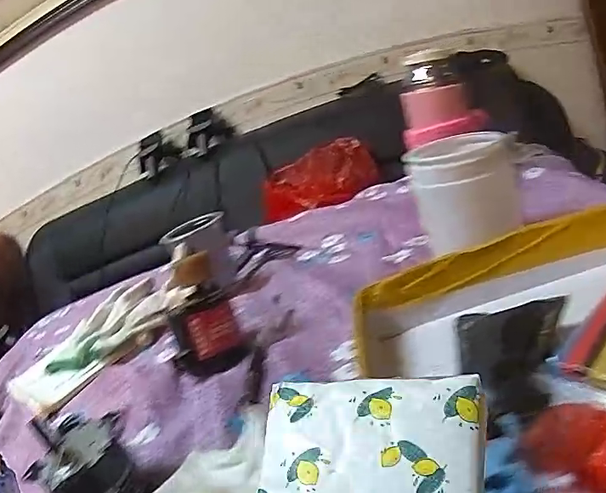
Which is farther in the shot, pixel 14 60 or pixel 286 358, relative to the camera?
pixel 14 60

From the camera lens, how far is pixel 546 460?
16.2 centimetres

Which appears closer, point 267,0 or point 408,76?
point 408,76

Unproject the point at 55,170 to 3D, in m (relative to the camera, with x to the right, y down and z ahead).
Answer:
(-0.947, -0.346, 1.866)

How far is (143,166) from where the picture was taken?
173.9 centimetres

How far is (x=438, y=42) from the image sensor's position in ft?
5.41

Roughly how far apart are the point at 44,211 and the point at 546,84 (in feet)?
6.22

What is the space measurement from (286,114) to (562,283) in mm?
1528

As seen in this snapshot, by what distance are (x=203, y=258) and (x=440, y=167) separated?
19.3 cm

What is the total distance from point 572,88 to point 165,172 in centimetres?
140.0

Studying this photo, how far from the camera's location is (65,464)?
26.4 centimetres

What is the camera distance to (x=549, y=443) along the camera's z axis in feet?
0.55

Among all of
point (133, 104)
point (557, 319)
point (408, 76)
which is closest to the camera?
point (557, 319)

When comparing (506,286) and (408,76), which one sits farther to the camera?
(408,76)

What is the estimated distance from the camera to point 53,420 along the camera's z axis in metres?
0.45

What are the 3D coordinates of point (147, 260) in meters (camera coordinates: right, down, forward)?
(-0.495, 0.027, 1.628)

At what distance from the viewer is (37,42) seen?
1709mm

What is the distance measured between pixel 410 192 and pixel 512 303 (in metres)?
0.34

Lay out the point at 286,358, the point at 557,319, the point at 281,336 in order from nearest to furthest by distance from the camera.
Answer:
the point at 557,319 < the point at 286,358 < the point at 281,336

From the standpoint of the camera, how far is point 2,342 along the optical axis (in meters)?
1.55

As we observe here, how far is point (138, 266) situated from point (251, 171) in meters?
0.47

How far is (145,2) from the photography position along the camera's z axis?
5.468 ft

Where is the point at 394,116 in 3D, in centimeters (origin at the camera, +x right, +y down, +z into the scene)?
(26.5, -40.4, 154.9)
